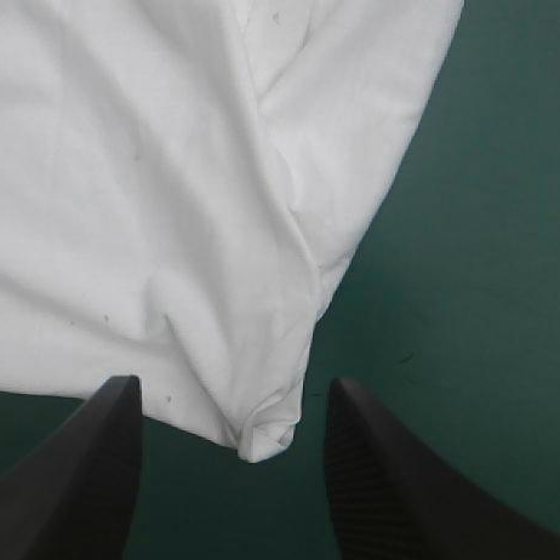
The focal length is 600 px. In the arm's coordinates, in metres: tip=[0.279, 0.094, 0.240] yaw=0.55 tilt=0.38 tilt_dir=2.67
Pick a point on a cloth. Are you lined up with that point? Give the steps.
Cloth: pixel (95, 190)
Where the gripper would land: (296, 322)
Error right in the image ≈ -0.099 m
Error up in the image ≈ 0.059 m
Image right, in the arm's axes = (cos(yaw), sin(yaw)) = (cos(0.55), sin(0.55)) = (0.853, 0.523)
Image up, in the arm's axes = (-sin(yaw), cos(yaw)) = (-0.523, 0.853)
Move = error right × image right + error up × image up = -0.099 × (0.853, 0.523) + 0.059 × (-0.523, 0.853) = (-0.115, -0.001) m
New position = tip + move = (0.279, 0.094) + (-0.115, -0.001) = (0.164, 0.093) m
Length of the move = √((-0.115)² + (-0.001)²) = 0.115 m
Lined up (within 0.02 m)? 0.115 ≥ 0.02, so no
